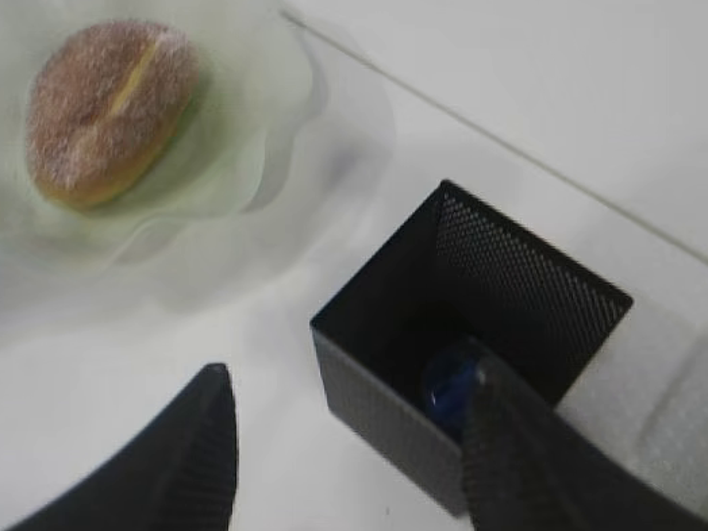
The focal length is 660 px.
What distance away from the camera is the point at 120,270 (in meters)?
0.33

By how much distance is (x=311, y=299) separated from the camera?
32.2 cm

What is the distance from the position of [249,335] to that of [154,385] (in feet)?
0.16

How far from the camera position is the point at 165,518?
0.08 metres

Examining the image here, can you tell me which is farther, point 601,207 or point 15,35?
point 15,35

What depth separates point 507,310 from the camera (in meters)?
0.26

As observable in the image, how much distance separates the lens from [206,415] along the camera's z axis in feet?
0.32

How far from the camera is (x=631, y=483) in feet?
0.26

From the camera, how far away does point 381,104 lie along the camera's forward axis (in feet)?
1.24

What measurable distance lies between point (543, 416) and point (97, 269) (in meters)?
0.28

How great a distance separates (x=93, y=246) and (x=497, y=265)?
20.6 cm

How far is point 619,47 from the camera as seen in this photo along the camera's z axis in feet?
1.29

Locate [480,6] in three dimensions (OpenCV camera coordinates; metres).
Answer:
(0.079, -0.162, 0.411)

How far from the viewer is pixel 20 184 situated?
0.36 metres

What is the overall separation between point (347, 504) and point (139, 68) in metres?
0.22

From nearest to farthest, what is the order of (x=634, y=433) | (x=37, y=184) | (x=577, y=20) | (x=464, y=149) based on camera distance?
1. (x=634, y=433)
2. (x=37, y=184)
3. (x=464, y=149)
4. (x=577, y=20)

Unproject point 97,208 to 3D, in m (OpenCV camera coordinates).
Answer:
(-0.133, -0.030, 0.345)

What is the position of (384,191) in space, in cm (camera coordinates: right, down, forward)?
(1.6, -3.9, 35.0)

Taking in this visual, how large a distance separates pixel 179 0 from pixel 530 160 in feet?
0.72

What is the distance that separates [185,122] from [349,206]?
0.11m

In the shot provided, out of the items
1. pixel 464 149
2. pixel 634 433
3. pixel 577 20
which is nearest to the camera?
pixel 634 433

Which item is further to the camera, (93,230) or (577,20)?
(577,20)

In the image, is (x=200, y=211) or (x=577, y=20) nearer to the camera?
(x=200, y=211)
